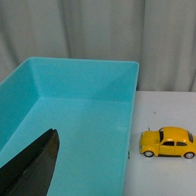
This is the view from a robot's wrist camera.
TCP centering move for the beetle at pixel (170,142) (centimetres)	right by 6, then down by 22
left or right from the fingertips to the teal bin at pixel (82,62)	left
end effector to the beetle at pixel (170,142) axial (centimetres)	22
